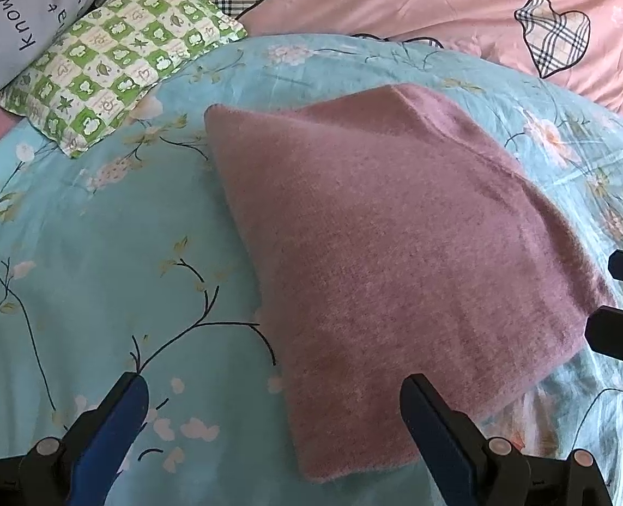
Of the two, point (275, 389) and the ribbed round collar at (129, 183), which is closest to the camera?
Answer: This image doesn't seem to have a ribbed round collar in it.
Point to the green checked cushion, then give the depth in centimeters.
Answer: (116, 53), 35 centimetres
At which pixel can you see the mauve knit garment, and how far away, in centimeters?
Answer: (393, 266), 16 centimetres
